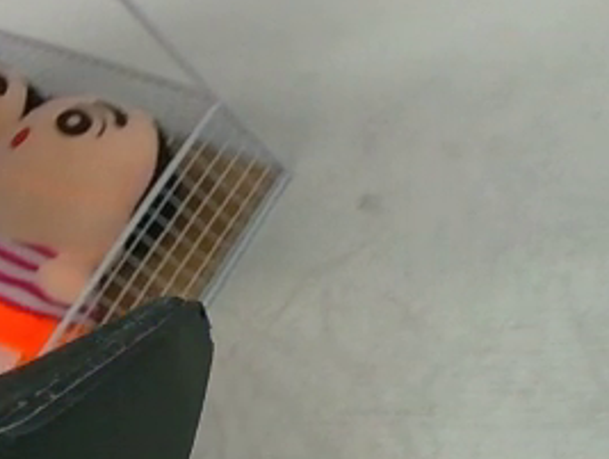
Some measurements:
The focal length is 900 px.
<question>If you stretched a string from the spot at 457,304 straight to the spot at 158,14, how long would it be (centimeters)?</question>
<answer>about 37.9 centimeters</answer>
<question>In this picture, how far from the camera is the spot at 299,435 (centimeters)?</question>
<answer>about 47.9 centimeters</answer>
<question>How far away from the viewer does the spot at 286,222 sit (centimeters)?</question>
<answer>about 55.5 centimeters</answer>
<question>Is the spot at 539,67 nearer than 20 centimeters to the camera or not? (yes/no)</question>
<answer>no</answer>
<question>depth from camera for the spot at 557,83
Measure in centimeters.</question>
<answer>about 50.3 centimeters</answer>
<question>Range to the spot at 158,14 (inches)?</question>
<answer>about 28.4 inches</answer>
